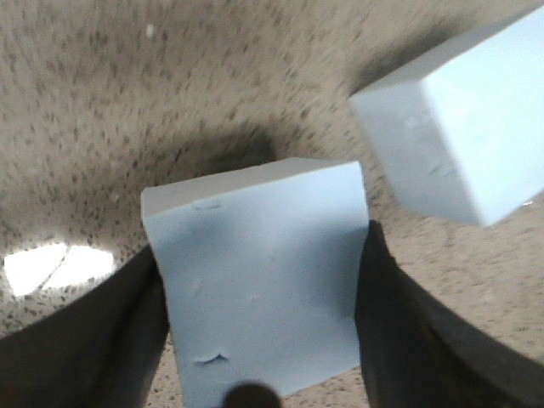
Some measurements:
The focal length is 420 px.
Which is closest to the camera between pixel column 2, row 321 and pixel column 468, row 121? pixel column 468, row 121
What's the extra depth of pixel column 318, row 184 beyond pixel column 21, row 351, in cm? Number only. 4.4
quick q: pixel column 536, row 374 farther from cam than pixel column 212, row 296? no
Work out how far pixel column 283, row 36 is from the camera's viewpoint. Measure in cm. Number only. 18.5
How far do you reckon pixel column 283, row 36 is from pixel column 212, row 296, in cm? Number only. 12.4
